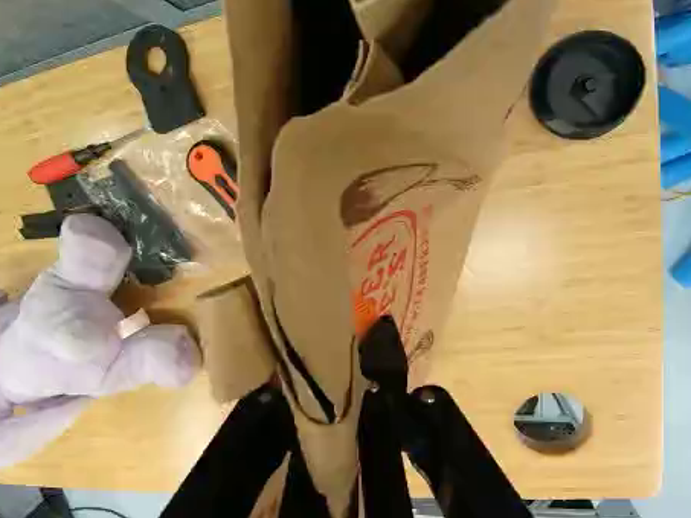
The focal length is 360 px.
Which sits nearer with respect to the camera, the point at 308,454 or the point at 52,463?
the point at 308,454

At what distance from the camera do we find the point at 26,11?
346 mm

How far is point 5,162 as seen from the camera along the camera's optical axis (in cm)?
45.8

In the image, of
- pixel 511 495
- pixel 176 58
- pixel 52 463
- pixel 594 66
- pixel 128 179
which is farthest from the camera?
pixel 52 463

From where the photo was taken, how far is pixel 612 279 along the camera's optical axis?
1.181ft

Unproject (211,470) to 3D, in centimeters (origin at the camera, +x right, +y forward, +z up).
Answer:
(-3.7, 10.3, -5.8)

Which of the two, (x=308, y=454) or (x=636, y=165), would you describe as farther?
(x=636, y=165)

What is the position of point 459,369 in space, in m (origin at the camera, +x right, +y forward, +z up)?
(0.128, 0.416, -0.124)

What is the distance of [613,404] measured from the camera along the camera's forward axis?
391mm

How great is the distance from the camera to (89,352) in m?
0.373

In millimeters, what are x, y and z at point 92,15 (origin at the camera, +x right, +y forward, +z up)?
(-277, 379, 266)

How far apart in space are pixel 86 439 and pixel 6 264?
28.3cm

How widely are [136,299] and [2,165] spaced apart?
24.8 centimetres

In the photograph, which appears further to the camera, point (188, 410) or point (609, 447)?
point (188, 410)

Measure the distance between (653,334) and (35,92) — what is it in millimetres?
742

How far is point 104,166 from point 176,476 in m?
0.442

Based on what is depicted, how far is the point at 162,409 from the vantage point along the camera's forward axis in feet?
1.687

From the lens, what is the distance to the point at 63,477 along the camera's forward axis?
586 millimetres

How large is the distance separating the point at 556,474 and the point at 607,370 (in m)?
0.140

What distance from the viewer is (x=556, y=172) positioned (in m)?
0.344

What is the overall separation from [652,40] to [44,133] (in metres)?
0.652

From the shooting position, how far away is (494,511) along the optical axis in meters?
0.093

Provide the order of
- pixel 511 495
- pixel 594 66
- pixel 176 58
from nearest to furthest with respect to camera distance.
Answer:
pixel 511 495 < pixel 594 66 < pixel 176 58
